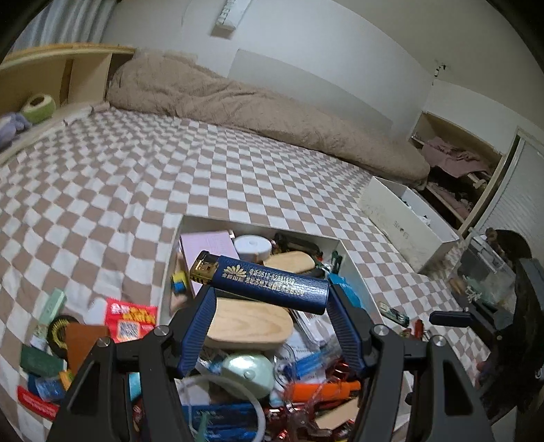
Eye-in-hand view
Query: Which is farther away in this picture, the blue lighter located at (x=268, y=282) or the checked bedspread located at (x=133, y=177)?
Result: The checked bedspread.
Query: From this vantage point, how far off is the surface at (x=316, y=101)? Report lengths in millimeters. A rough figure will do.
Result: About 1144 millimeters.
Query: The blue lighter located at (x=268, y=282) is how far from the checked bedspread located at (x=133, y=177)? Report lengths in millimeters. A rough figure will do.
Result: About 415 millimeters.
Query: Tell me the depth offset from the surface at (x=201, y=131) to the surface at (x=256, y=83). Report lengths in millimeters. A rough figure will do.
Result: About 314 millimeters.
